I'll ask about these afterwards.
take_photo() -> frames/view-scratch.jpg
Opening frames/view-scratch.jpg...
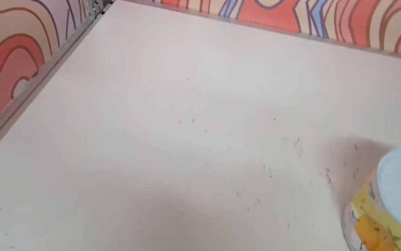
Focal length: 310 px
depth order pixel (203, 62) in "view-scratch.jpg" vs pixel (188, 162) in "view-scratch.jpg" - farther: pixel (203, 62) in "view-scratch.jpg"
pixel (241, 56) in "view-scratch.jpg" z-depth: 40.1 cm
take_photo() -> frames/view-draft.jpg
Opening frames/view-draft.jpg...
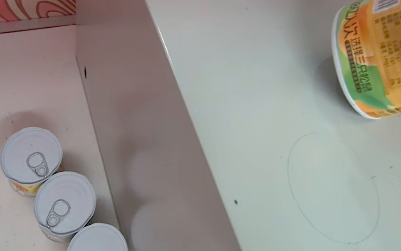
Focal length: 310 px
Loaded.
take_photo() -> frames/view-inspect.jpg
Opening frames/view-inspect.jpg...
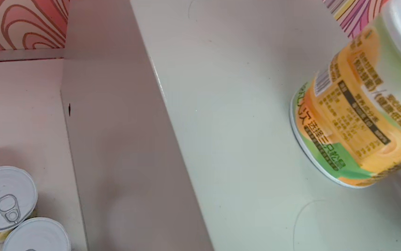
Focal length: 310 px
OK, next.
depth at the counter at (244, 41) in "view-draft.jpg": 21.3 cm
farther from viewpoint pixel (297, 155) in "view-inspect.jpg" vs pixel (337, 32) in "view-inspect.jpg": pixel (337, 32) in "view-inspect.jpg"
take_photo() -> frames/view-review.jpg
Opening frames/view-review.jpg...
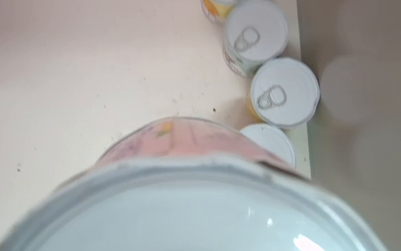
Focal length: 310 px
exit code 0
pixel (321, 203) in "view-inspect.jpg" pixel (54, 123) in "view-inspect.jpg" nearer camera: pixel (321, 203) in "view-inspect.jpg"
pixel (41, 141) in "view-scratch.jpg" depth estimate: 30.0 cm
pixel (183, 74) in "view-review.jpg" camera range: 42.6 cm
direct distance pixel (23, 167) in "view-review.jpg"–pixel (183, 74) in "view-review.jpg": 25.1 cm
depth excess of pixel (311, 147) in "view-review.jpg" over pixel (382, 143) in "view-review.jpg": 16.3 cm
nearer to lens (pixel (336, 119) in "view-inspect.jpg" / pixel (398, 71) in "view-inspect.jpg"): pixel (398, 71) in "view-inspect.jpg"
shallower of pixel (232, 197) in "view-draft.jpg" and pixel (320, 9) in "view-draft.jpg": pixel (232, 197) in "view-draft.jpg"
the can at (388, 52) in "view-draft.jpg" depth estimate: 17.7 cm
